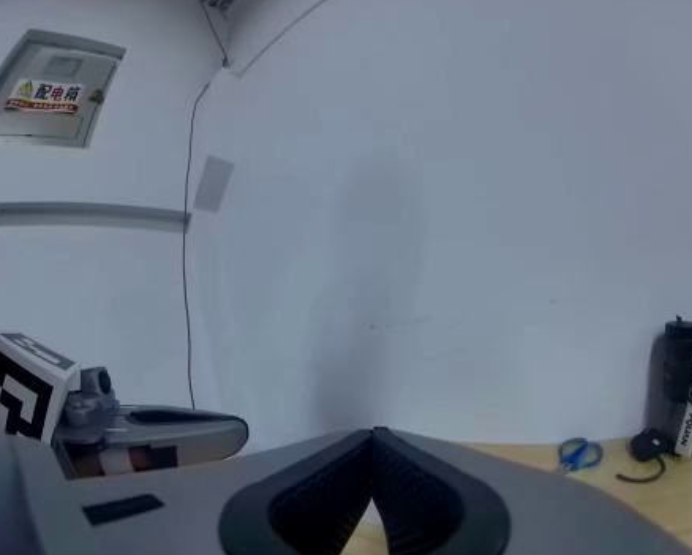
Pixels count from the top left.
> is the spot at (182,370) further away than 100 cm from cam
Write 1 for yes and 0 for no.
0
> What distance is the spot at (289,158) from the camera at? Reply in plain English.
63.6 cm or so.
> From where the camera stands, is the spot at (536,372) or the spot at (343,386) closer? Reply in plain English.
The spot at (536,372).
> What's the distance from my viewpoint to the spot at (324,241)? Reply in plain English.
It's roughly 55.2 cm from the lens.
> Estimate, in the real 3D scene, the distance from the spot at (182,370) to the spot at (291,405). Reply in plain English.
Roughly 39.3 cm.
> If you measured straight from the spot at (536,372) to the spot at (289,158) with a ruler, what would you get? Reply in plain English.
~74.1 cm
